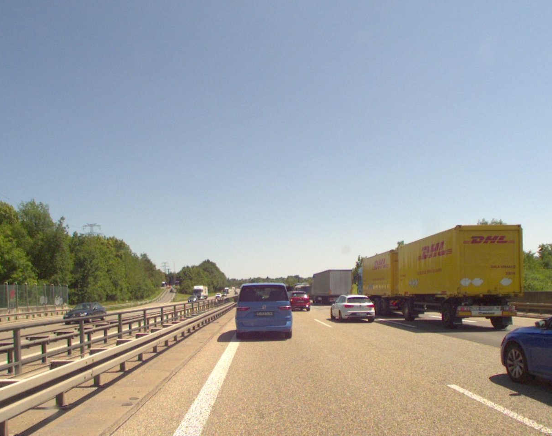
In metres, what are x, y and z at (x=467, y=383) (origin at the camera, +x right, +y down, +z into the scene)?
(3.15, 2.70, 7.19)

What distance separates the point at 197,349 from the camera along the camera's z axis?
11.5m

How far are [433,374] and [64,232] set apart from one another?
5622 cm

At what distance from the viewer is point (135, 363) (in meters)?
8.88

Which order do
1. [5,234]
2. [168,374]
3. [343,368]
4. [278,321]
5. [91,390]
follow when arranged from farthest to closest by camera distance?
1. [5,234]
2. [278,321]
3. [343,368]
4. [168,374]
5. [91,390]

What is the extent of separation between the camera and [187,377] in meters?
7.86

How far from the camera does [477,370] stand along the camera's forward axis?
8425 millimetres

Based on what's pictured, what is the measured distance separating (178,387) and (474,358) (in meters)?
6.74

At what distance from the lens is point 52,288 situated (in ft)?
164

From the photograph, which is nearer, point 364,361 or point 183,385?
point 183,385

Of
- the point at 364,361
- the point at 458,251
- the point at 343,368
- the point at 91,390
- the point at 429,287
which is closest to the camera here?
the point at 91,390

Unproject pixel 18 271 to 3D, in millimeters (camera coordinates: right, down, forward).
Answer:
(-28370, 5851, 47051)

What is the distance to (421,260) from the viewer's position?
70.0ft

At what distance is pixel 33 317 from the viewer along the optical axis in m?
44.5

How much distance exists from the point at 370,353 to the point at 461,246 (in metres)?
8.41

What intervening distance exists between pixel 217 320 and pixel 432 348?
1411 cm

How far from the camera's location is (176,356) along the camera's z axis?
993cm

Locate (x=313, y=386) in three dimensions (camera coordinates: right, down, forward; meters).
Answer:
(0.60, 2.74, 7.04)

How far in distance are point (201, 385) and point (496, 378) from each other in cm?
519

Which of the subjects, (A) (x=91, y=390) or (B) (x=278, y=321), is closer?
(A) (x=91, y=390)

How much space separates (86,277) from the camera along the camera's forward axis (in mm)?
66241

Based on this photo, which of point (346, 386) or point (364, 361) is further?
point (364, 361)

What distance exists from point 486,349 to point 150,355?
28.2ft
